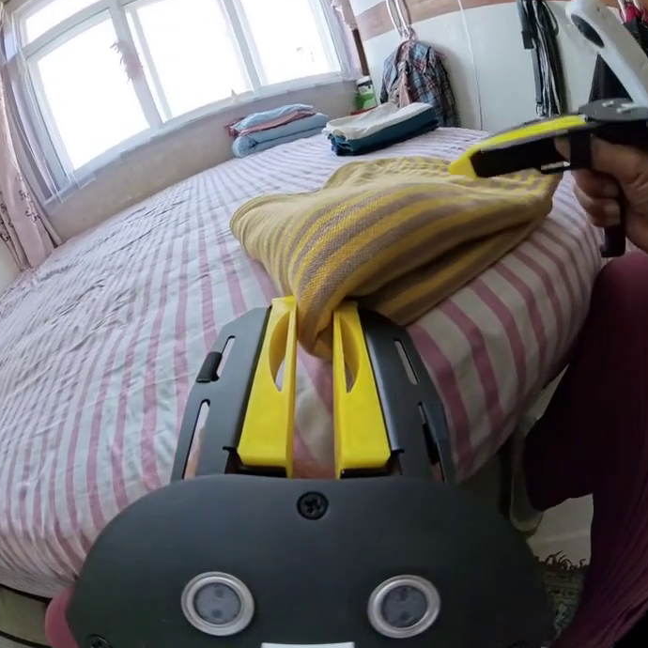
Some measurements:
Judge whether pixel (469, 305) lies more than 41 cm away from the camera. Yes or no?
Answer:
no
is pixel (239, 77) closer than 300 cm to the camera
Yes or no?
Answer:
yes
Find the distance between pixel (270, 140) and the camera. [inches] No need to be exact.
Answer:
57 in
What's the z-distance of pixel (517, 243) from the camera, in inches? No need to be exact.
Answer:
9 in
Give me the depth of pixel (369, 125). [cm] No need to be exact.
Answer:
75 cm
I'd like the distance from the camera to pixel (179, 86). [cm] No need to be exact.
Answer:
148 cm
